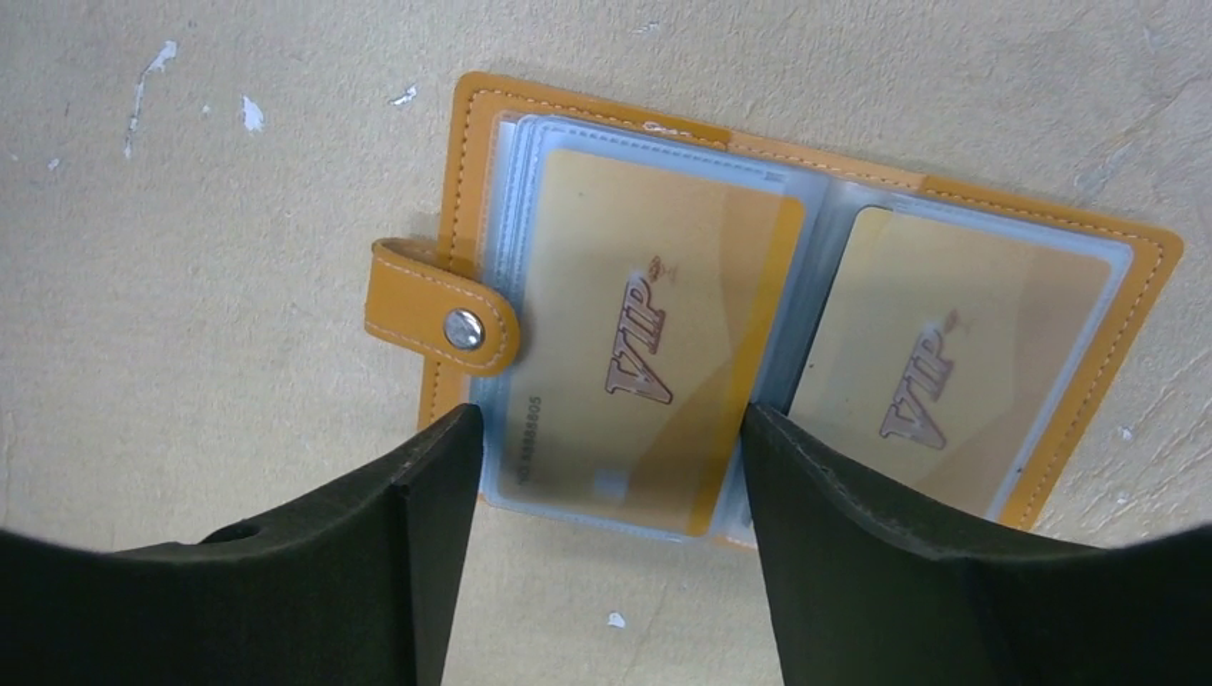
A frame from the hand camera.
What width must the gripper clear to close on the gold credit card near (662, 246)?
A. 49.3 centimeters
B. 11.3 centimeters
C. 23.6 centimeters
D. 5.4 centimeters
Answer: D. 5.4 centimeters
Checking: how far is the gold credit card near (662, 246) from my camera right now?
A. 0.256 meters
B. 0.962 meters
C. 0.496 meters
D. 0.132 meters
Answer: D. 0.132 meters
